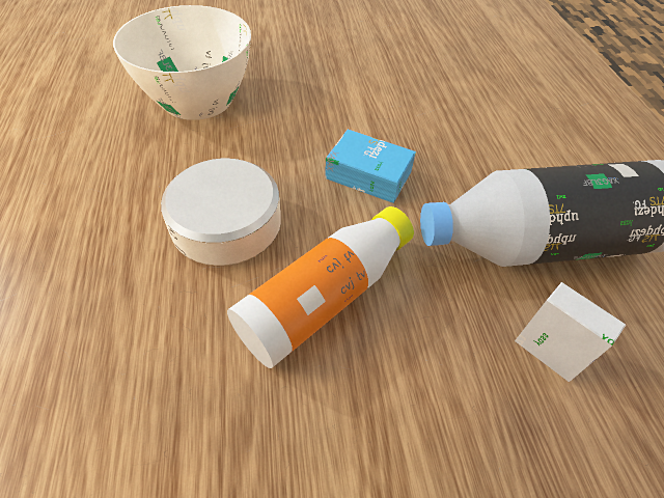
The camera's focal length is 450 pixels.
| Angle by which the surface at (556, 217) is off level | 43° |
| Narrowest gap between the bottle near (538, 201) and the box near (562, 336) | 0.03 meters |
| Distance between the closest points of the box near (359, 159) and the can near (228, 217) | 0.05 meters |
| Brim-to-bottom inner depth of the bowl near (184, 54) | 0.06 meters |
